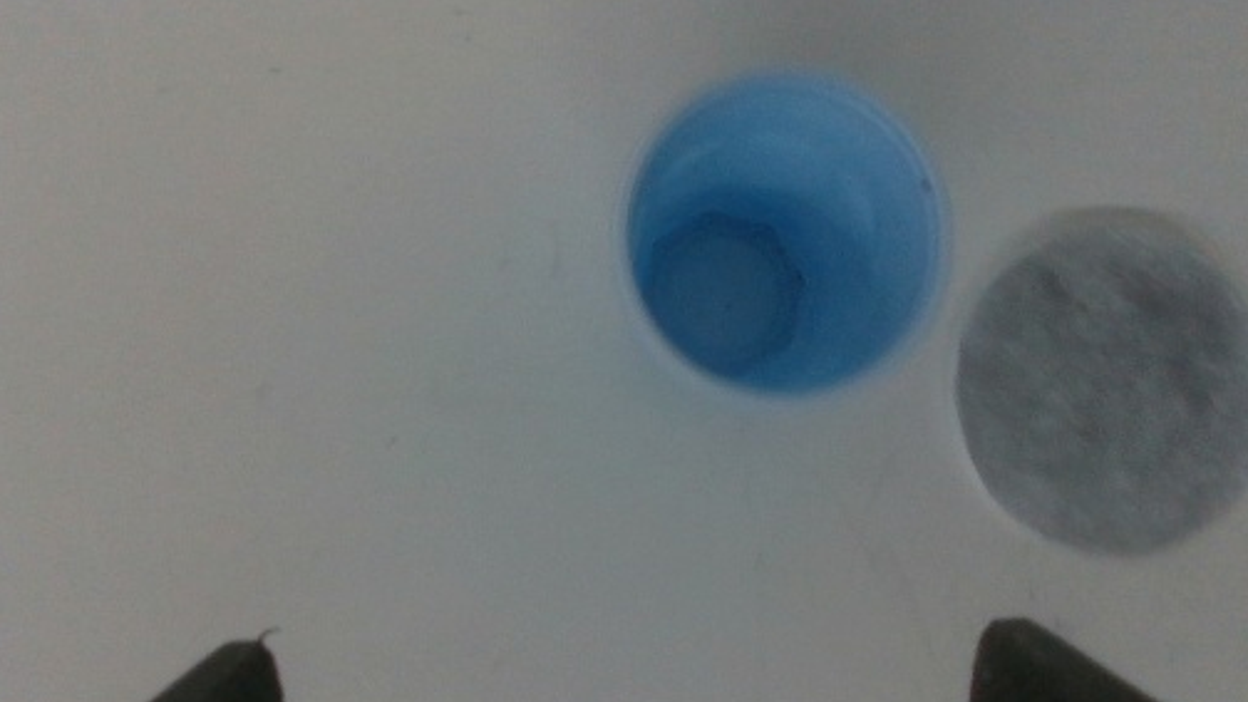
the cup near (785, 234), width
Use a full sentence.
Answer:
The cup near (785, 234) is roughly 70 mm across.
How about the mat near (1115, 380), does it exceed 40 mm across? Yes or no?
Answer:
yes
